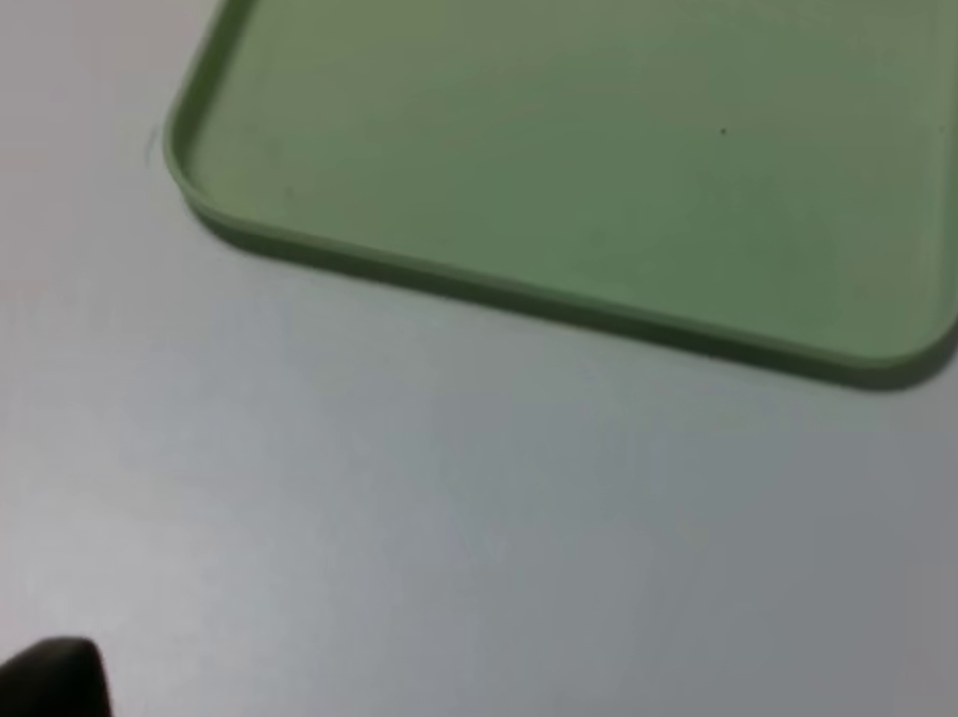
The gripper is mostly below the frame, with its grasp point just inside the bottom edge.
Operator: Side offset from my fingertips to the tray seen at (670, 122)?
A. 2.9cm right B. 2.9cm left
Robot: A. 2.9cm right
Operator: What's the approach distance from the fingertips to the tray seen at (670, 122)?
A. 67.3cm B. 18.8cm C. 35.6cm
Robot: C. 35.6cm
